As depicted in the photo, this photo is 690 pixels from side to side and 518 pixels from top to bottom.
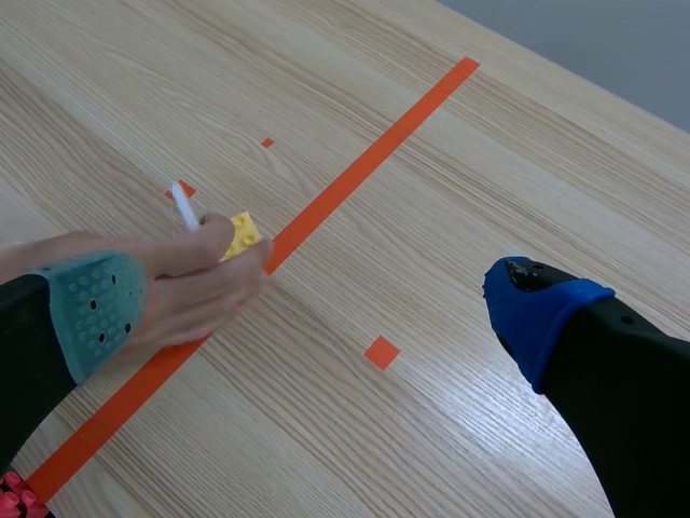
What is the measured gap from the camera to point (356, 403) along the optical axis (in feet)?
0.957

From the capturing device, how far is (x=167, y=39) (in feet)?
1.447

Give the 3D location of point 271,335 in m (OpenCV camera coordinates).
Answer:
(-0.059, 0.057, 0.308)

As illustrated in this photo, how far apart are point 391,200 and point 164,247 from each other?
0.197m

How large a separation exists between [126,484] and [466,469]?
21.7 cm

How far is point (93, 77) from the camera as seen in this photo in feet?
1.349

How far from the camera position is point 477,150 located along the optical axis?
0.403 metres

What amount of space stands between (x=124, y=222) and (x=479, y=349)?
297 mm

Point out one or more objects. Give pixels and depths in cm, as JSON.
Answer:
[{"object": "card", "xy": [185, 208], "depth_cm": 35.1}, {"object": "block", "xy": [243, 231], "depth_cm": 31.9}]

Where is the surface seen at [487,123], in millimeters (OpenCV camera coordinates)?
(136, -133, 420)

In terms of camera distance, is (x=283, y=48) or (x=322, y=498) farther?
(x=283, y=48)

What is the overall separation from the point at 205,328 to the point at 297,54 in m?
0.308

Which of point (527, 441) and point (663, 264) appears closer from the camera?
point (527, 441)

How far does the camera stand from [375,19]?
0.478 meters

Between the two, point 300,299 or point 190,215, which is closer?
point 300,299

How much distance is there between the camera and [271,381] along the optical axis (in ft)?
0.964

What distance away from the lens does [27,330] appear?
0.078 m

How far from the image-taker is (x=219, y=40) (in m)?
0.445
